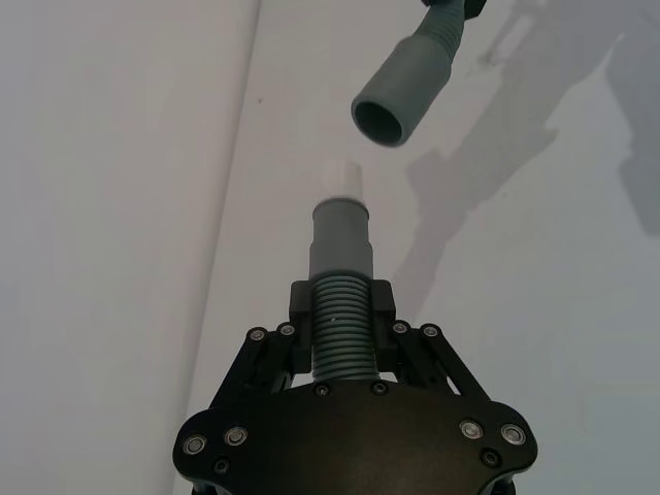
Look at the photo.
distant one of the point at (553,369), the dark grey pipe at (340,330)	point at (553,369)
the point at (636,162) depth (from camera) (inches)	9.0
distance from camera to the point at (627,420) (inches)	6.7
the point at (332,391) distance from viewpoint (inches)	4.5
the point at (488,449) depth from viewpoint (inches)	3.9
